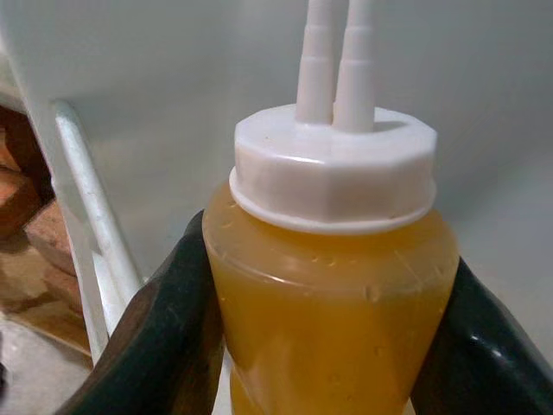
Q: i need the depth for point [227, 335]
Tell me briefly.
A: Looks like 2.7 in.
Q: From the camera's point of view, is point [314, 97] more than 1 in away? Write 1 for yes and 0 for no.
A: 1
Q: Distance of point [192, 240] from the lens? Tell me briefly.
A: Around 2.7 in.
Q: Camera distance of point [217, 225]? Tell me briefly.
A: Depth: 2.5 in.
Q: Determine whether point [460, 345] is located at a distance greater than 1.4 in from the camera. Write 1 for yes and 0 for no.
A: 1
